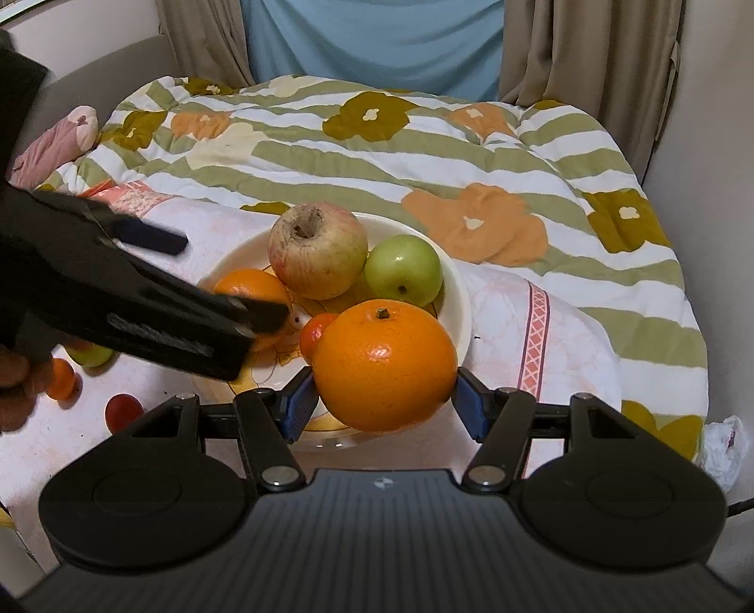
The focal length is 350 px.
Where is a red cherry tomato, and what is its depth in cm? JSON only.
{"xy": [124, 409], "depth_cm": 18.4}
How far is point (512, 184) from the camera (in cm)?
67.6
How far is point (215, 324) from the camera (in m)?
0.11
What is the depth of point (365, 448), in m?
0.20
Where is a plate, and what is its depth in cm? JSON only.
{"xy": [273, 367], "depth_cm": 23.1}
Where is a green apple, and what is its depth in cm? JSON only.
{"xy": [401, 269], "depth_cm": 23.1}
